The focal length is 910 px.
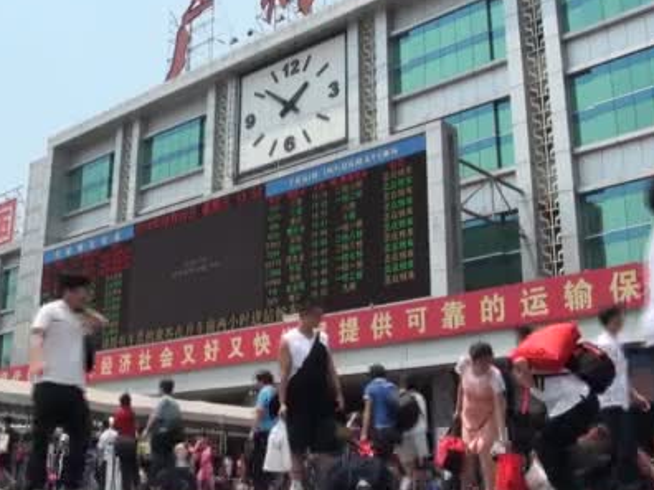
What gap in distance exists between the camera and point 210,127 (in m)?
26.0

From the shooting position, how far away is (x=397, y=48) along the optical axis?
2273cm

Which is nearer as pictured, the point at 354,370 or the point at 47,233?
the point at 354,370

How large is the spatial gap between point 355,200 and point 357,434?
8.07 meters

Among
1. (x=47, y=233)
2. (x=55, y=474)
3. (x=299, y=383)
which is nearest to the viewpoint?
(x=299, y=383)

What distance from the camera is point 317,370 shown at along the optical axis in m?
6.28

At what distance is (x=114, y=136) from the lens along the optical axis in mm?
29397

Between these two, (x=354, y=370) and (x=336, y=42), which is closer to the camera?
(x=354, y=370)

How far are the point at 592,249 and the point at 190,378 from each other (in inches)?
362

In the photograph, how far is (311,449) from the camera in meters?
6.39

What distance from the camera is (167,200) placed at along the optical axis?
26.9 metres

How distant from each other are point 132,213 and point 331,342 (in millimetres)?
11685

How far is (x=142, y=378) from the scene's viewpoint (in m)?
21.7

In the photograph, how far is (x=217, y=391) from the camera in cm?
2102

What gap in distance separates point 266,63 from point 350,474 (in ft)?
65.4

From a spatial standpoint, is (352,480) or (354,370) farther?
(354,370)

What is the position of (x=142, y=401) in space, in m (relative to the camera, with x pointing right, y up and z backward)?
(-3.61, -3.07, -17.75)

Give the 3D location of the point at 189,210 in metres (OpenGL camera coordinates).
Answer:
(-3.19, 0.80, -20.98)

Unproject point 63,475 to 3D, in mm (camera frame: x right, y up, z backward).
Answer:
(-1753, -1540, -6015)

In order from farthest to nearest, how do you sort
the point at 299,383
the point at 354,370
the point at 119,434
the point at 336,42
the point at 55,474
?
the point at 336,42, the point at 354,370, the point at 55,474, the point at 119,434, the point at 299,383

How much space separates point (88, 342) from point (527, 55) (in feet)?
53.2

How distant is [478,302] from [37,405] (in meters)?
11.4

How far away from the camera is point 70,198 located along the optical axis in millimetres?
30334
